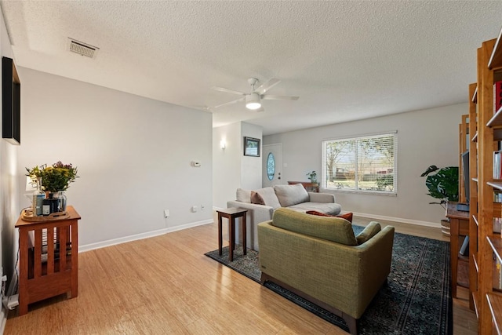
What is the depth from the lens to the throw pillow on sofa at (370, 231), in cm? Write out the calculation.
Edges: (356, 241), (380, 223)
True size parallel to the image plane ≈ 25.4 cm
Size in the image = √((380 - 356)² + (241 - 223)²) = 30 px
Focal length ≈ 220 px
Distance from the camera = focal length · true size / size in the image = 220 · 25.4 / 30 = 186.3 cm
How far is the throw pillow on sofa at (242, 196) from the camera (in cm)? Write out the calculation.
Edges: (235, 195), (250, 195)
True size parallel to the image plane ≈ 23.8 cm
Size in the image = 250 - 235 = 15 px
Distance from the camera = focal length · true size / size in the image = 220 · 23.8 / 15 = 349.1 cm
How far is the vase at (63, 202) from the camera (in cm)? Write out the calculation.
Edges: (62, 191), (64, 211)
True size parallel to the image plane ≈ 20.1 cm
Size in the image = √((64 - 62)² + (211 - 191)²) = 20 px
Distance from the camera = focal length · true size / size in the image = 220 · 20.1 / 20 = 221.1 cm
